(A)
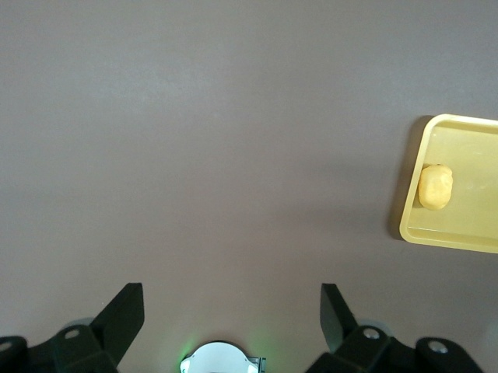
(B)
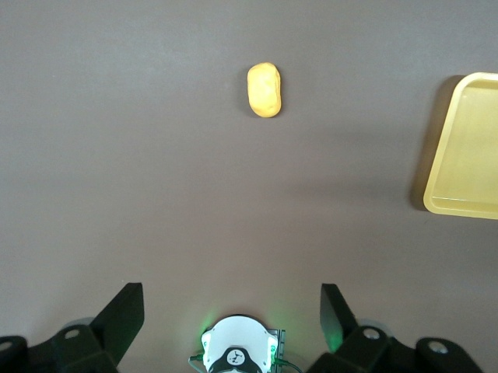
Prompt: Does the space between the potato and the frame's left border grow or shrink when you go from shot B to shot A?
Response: grow

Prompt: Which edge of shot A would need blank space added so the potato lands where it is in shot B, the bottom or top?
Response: bottom

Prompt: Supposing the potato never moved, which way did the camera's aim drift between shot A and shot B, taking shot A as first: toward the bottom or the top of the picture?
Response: the bottom

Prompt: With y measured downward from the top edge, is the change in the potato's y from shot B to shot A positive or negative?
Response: positive

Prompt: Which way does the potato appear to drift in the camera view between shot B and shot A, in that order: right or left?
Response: right

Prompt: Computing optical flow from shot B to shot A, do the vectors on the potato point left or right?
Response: right

